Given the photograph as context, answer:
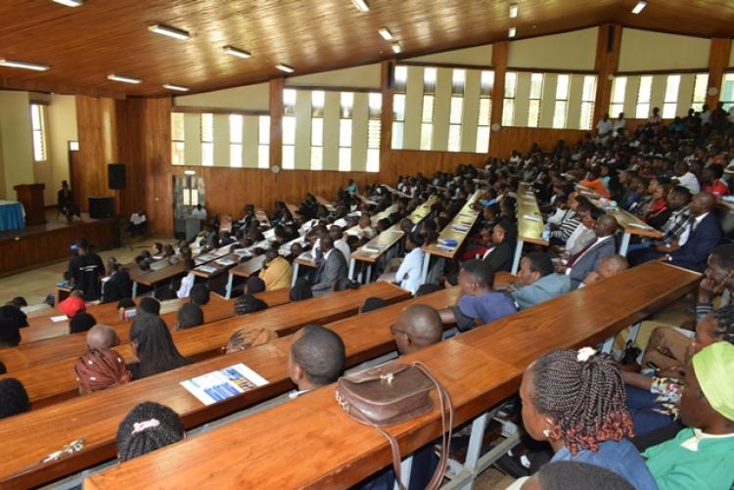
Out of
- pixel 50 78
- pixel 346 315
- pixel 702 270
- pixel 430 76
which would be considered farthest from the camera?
pixel 430 76

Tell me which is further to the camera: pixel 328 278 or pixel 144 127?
pixel 144 127

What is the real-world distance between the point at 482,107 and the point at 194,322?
14719 millimetres

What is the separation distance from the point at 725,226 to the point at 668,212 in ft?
2.29

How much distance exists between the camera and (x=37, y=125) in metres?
17.7

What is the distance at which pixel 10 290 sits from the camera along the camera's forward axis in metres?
11.4

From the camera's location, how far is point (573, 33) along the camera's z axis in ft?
55.7

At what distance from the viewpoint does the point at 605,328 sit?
2.57 metres

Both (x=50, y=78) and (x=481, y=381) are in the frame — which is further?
(x=50, y=78)

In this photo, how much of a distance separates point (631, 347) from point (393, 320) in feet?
5.43

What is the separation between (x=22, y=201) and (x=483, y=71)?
13625 mm

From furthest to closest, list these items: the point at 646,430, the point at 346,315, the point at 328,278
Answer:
the point at 328,278
the point at 346,315
the point at 646,430

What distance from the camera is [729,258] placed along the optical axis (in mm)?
3508

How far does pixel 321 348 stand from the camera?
7.26ft

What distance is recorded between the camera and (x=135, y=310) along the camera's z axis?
5.74 metres

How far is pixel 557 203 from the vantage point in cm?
841

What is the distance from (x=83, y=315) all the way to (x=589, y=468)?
17.3 feet

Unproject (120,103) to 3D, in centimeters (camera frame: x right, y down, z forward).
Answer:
(-756, -436, 1648)

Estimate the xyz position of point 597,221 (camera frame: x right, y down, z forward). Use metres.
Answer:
(2.13, -0.22, 4.95)

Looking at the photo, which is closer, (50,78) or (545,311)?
(545,311)

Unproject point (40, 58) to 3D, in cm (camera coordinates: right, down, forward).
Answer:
(-603, -345, 991)

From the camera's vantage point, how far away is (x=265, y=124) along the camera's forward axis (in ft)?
56.4

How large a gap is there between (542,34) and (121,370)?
17.2 metres
